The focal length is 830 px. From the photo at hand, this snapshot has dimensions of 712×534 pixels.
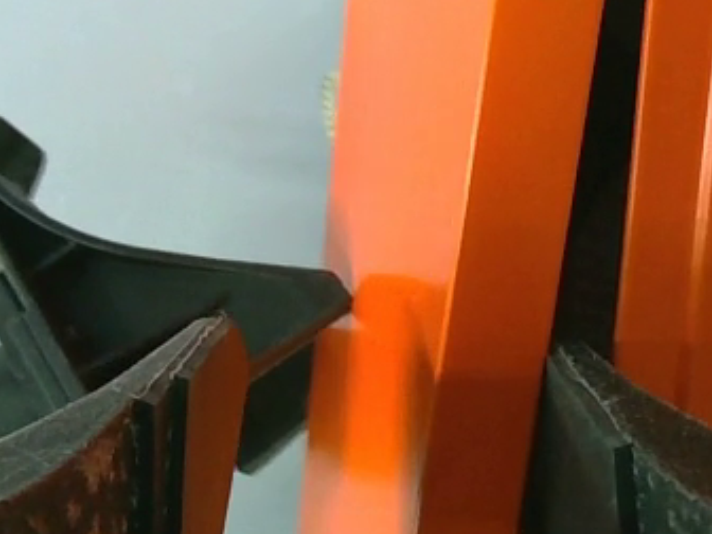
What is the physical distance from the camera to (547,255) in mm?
119

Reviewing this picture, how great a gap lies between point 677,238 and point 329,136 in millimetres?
421

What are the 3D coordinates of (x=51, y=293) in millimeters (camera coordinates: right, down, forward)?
(-91, 8, 256)

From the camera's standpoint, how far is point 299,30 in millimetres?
505

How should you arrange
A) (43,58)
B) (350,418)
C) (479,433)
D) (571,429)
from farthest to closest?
(43,58) > (350,418) > (479,433) > (571,429)

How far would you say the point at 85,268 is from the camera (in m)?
0.26

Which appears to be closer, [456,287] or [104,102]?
[456,287]

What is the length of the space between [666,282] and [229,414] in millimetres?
74

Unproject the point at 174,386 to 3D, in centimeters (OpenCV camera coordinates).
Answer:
(-2.4, 1.6, 11.3)

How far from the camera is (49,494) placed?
3.07 inches

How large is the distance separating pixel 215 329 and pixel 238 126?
39.2 centimetres

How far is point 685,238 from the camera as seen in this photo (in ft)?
0.40

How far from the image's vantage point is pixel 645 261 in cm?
12.1

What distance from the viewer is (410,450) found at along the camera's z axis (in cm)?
13.9

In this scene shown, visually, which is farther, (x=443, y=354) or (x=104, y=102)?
(x=104, y=102)

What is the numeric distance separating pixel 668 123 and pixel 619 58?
13 millimetres

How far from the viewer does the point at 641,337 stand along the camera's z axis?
0.12 metres

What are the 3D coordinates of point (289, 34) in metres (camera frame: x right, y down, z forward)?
(-0.040, -0.142, 0.505)

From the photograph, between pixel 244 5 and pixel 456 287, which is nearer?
pixel 456 287

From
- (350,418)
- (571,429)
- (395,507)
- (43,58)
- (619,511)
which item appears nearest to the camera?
(619,511)

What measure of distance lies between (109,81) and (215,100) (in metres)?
0.06

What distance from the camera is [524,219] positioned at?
4.67 inches

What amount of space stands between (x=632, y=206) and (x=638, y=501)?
56 millimetres
